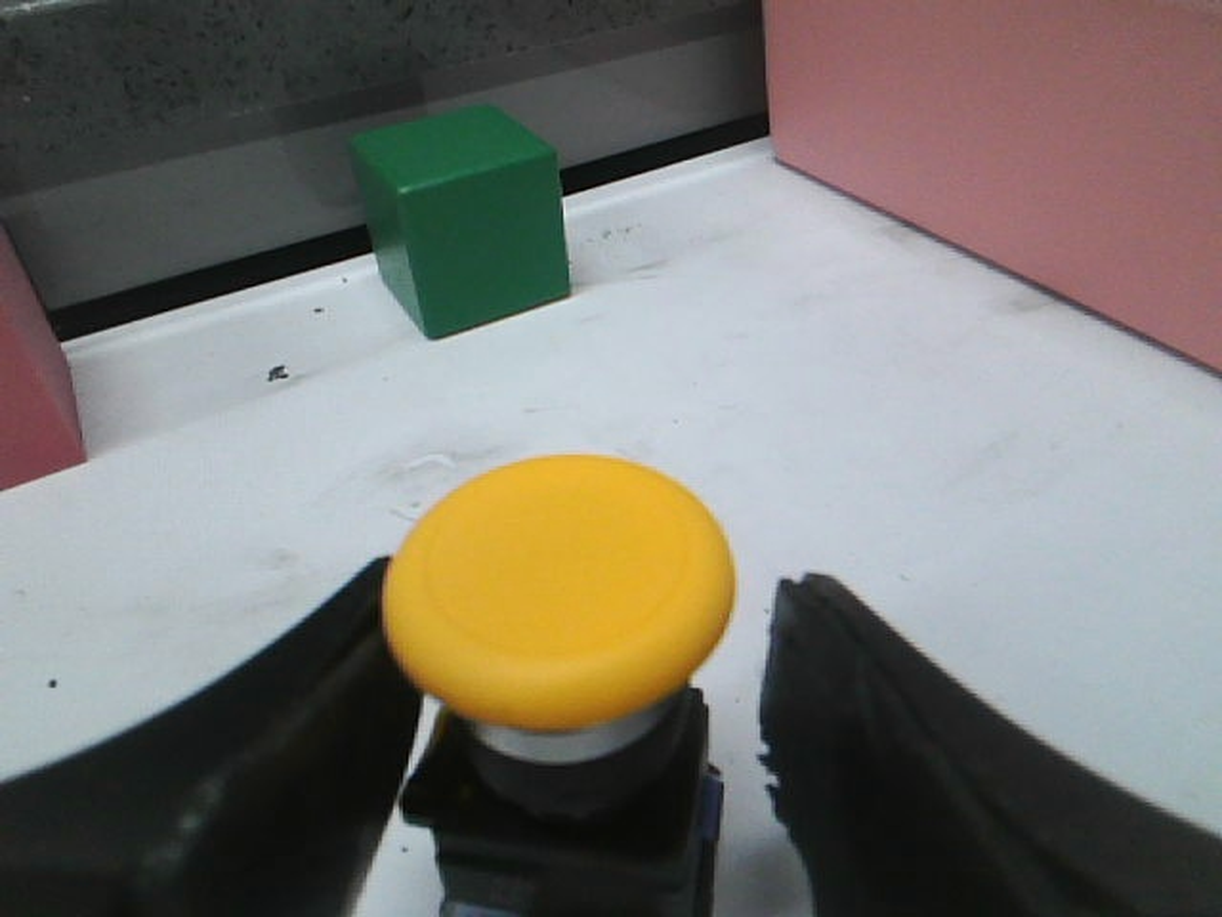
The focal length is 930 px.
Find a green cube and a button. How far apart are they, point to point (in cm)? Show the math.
Green cube: pixel (461, 186), depth ≈ 25.9 cm
Button: pixel (558, 597), depth ≈ 9.6 cm
Difference in the image plane ≈ 9.0 cm
Depth difference = 25.9 - 9.6 = 16.3 cm
Distance = √(difference in the image plane² + depth difference²) = √(9.0² + 16.3²) = 18.6 cm
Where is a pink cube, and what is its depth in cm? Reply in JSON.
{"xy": [1041, 132], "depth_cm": 25.2}
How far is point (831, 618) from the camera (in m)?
0.101
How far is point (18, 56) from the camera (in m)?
0.251
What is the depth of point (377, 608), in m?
0.101
